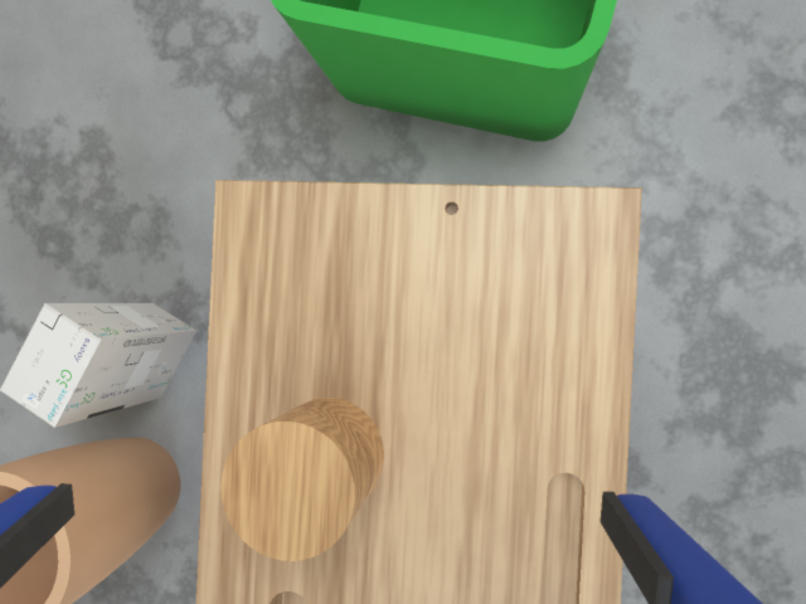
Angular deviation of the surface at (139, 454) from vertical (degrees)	7
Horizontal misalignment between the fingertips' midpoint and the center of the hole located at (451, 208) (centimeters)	6.8
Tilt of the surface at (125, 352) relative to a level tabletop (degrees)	90
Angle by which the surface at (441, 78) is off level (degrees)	90
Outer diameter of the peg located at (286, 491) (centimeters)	3.9
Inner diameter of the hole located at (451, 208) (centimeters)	0.5
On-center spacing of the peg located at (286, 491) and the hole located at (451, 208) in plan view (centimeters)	9.5
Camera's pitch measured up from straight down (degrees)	9
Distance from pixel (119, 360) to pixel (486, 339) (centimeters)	12.9
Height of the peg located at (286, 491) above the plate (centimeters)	4.3
